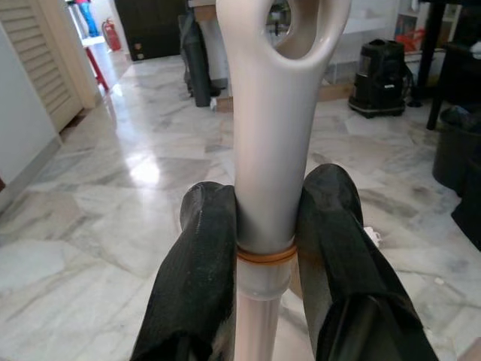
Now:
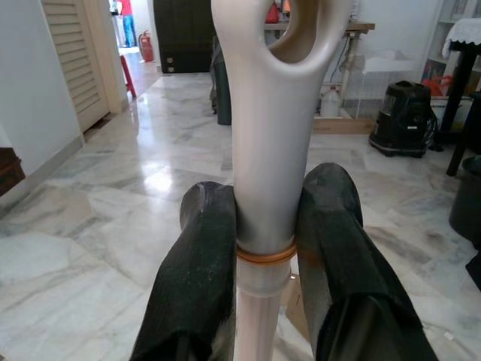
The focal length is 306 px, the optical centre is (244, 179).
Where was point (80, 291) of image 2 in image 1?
[81, 290]
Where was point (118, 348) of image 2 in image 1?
[127, 339]
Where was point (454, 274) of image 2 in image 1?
[440, 224]
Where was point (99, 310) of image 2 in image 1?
[103, 306]
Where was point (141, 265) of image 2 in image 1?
[138, 256]
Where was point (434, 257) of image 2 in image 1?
[421, 210]
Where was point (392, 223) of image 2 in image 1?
[379, 183]
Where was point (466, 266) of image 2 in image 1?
[451, 214]
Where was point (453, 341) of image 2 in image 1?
[444, 285]
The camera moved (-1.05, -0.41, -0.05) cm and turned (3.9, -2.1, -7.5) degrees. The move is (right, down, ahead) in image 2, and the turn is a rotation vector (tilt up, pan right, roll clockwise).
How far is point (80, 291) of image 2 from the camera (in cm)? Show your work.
Match in image 1: (81, 290)
Lens distortion: small
Corrected for the turn = (81, 290) rotated by (-3.9, 2.1, 7.5) degrees = (77, 290)
Disparity in x = 77 − 80 = -3 px, too small to triangulate
Estimated depth ≈ 102.8 cm
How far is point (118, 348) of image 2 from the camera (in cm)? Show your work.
Match in image 1: (127, 339)
Lens distortion: small
Corrected for the turn = (127, 339) rotated by (-3.9, 2.1, 7.5) degrees = (114, 347)
Disparity in x = 114 − 118 = -4 px, too small to triangulate
Estimated depth ≈ 85.8 cm
